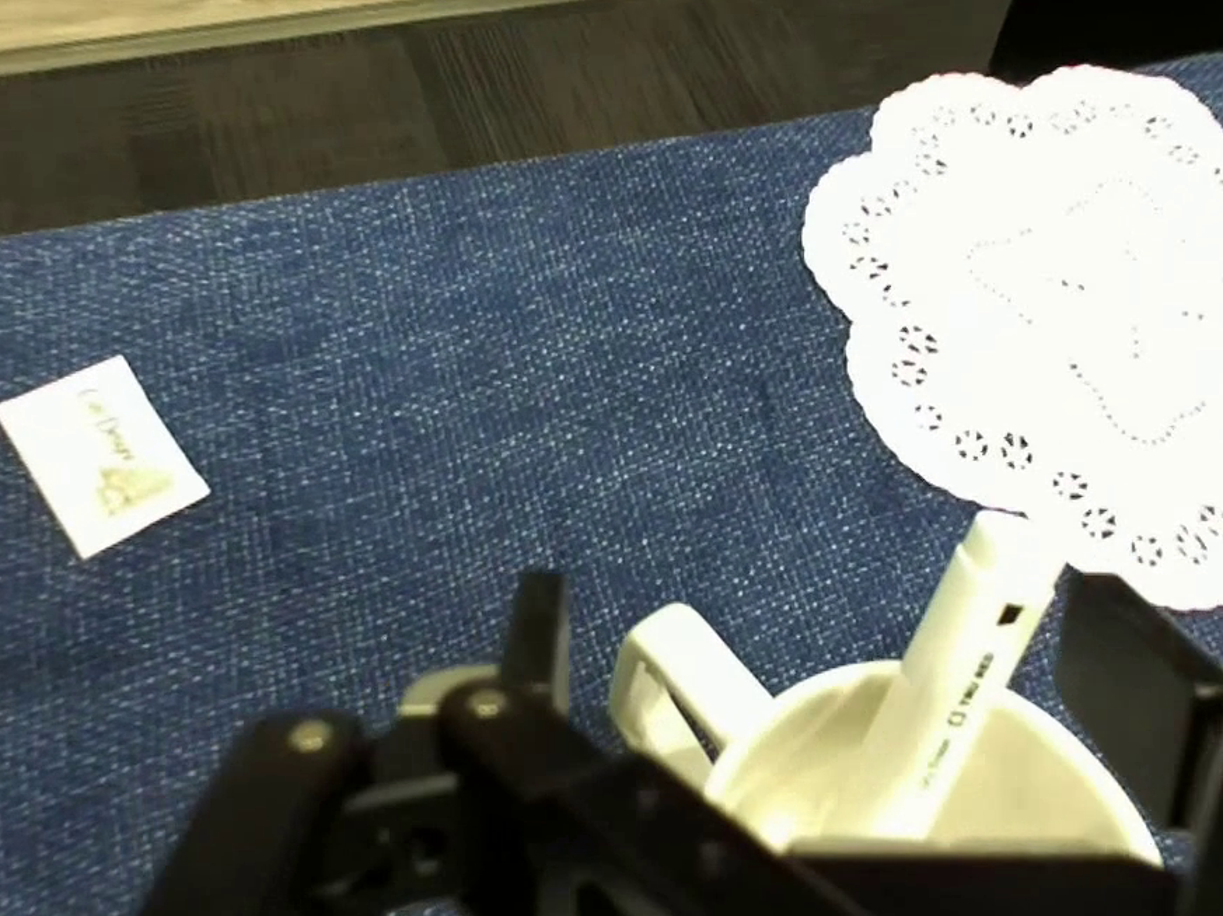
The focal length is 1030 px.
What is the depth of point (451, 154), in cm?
151.0
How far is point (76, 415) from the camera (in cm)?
30.8
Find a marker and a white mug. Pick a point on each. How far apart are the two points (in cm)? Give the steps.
Marker: pixel (996, 588), depth: about 18.7 cm
White mug: pixel (1040, 799), depth: about 22.1 cm
Gap across the image: about 5.3 cm
Depth gap = 22.1 - 18.7 = 3.4 cm
Total distance = sqrt(gap across the image^2 + depth gap^2) = sqrt(5.3^2 + 3.4^2) = 6.3 cm
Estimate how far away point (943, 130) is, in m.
0.436
